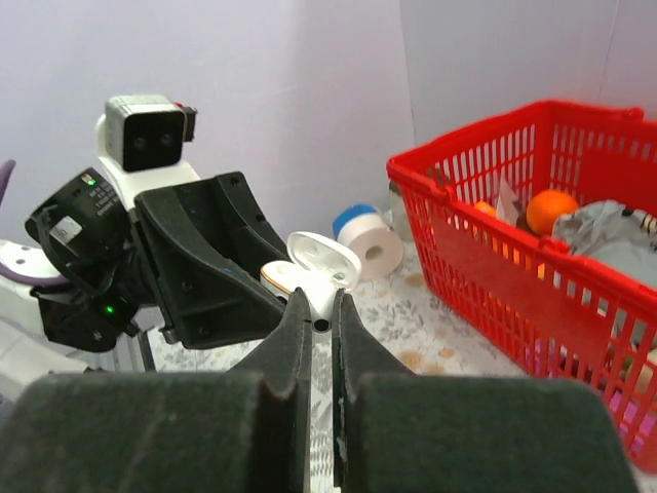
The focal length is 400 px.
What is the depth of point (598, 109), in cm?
57.5
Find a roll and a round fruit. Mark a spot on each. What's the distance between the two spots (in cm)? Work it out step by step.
Roll: pixel (361, 230), depth: about 70.3 cm
Round fruit: pixel (550, 204), depth: about 61.6 cm
Gap across the image: about 28.6 cm
Depth gap = 70.3 - 61.6 = 8.7 cm
Distance = sqrt(gap across the image^2 + depth gap^2) = sqrt(28.6^2 + 8.7^2) = 29.9 cm
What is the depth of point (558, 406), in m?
0.032
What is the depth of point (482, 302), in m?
0.538
